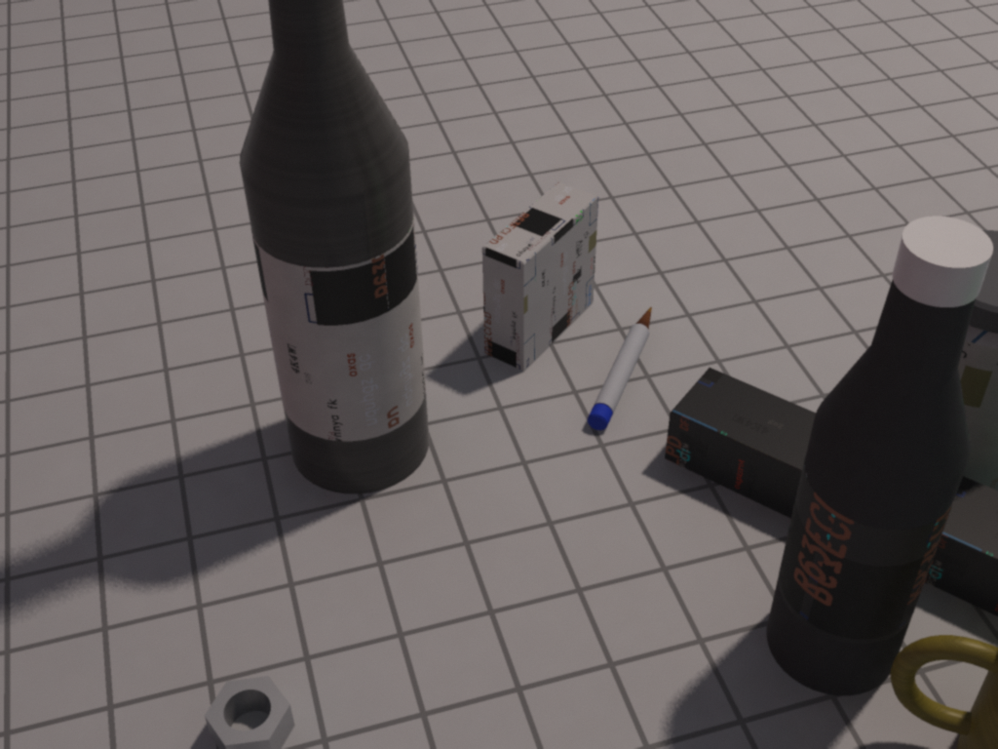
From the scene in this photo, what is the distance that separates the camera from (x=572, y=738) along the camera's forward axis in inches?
21.10

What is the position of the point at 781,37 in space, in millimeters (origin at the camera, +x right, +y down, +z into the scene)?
(237, -282, 1020)

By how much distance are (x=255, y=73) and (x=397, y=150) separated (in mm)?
495

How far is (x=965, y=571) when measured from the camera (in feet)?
1.892

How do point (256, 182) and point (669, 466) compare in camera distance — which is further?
point (669, 466)

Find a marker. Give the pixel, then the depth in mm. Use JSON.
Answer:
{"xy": [620, 374], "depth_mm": 694}

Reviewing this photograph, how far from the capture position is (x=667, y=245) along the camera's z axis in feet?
2.641

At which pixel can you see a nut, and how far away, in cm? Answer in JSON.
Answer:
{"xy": [247, 701], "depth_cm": 54.2}

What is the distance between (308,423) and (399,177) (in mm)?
147

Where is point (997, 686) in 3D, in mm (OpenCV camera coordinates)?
(197, 123, 480)

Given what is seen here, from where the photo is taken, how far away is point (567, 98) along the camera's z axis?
94.8 centimetres

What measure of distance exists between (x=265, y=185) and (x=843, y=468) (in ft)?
0.875

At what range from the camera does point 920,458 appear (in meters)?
0.453

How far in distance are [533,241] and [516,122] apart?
274 mm

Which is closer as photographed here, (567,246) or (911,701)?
(911,701)

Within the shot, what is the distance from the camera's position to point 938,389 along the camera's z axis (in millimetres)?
443

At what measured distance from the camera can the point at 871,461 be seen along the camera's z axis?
0.458 m

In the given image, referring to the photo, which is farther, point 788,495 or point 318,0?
point 788,495

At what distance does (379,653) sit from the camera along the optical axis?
0.570 m
